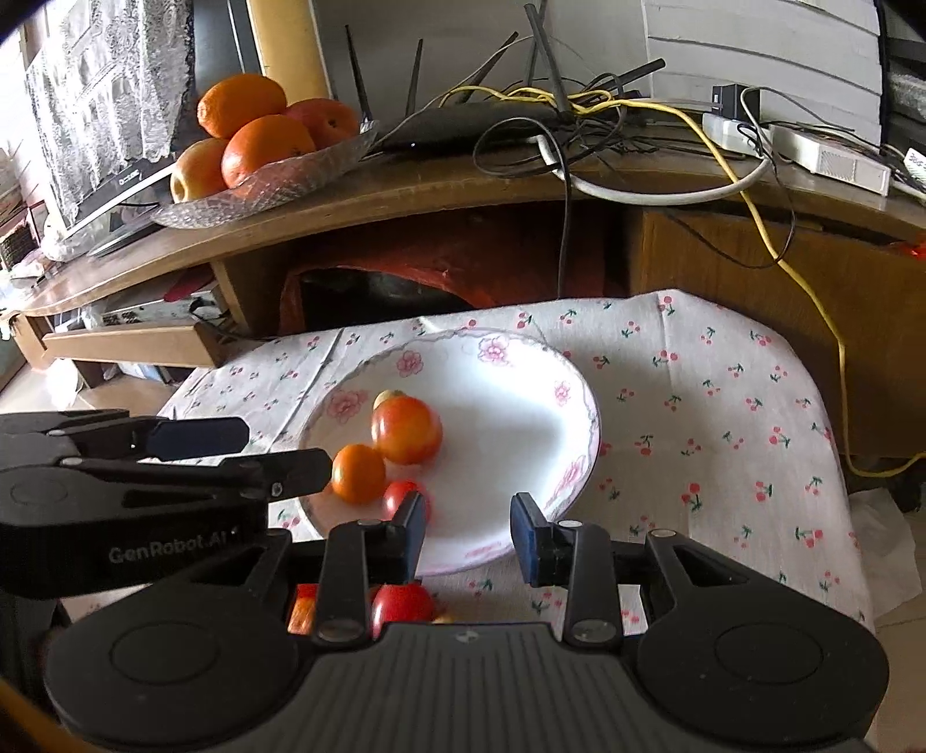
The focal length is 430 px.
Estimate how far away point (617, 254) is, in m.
0.455
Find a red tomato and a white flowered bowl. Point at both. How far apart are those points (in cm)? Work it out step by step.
Red tomato: at (406, 430), depth ≈ 24.0 cm
White flowered bowl: at (519, 414), depth ≈ 27.4 cm
Gap in the image plane ≈ 6.8 cm
Depth gap = 27.4 - 24.0 = 3.4 cm
Straight-line distance = √(gap in the image plane² + depth gap²) = √(6.8² + 3.4²) = 7.6 cm
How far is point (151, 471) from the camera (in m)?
0.099
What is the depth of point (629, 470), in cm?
23.6
